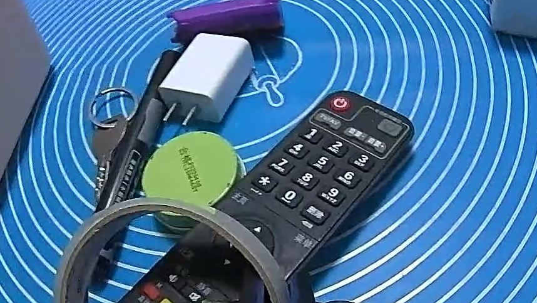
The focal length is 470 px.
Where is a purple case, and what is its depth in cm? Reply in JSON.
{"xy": [228, 19], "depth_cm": 26.4}
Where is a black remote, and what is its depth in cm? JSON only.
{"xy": [324, 169], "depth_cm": 19.6}
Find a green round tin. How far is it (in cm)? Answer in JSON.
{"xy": [190, 172], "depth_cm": 21.3}
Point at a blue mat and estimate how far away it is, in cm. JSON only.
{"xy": [499, 145], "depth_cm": 21.4}
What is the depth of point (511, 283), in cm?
17.6
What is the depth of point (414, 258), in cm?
19.1
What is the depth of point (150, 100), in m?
0.254
